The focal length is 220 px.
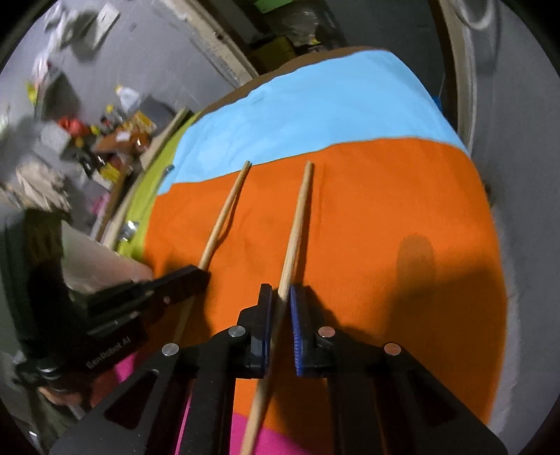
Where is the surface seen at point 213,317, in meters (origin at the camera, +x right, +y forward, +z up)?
(-0.047, 0.143, -0.061)

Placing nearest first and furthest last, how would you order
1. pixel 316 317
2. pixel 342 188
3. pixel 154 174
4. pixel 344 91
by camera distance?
1. pixel 316 317
2. pixel 342 188
3. pixel 344 91
4. pixel 154 174

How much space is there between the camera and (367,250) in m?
0.110

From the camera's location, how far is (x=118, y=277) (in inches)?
7.41

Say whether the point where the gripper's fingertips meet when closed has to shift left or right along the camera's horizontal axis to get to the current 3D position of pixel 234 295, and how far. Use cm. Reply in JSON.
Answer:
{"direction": "left", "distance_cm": 3.1}

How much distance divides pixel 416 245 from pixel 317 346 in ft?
0.235

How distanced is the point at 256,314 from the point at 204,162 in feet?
0.684

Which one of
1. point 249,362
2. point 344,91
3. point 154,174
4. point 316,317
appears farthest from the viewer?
point 154,174

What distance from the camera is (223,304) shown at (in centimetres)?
14.4

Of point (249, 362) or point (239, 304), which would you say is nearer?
point (249, 362)

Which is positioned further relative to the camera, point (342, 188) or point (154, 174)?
point (154, 174)

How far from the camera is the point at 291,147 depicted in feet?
0.565

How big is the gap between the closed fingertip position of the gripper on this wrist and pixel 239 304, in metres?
0.030

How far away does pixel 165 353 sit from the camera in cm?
6.2

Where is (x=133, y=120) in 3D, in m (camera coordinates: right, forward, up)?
(-0.501, 0.542, 0.393)

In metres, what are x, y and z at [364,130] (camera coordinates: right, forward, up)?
(0.064, 0.137, 0.077)

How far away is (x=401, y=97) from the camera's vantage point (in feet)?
0.434

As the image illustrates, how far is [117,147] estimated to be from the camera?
0.530 m

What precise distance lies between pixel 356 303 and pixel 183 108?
0.779 m

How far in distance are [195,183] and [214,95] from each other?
52.8cm

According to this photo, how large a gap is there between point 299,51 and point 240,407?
1.858 metres

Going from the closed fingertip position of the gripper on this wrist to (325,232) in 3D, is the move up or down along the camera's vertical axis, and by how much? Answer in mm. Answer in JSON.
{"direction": "up", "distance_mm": 37}

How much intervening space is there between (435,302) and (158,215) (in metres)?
0.297

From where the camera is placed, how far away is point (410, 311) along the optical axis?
0.085m

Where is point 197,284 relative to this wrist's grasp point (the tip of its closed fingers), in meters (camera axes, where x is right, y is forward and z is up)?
(-0.064, 0.028, -0.003)

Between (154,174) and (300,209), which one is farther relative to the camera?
(154,174)

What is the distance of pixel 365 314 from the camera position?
96 mm
